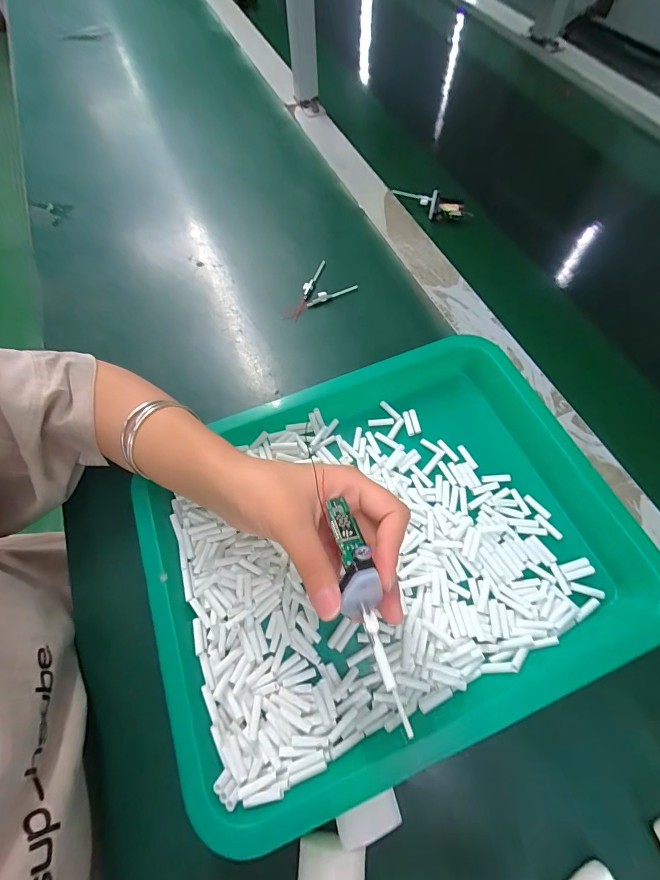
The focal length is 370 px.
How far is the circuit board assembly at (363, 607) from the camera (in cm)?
17.7
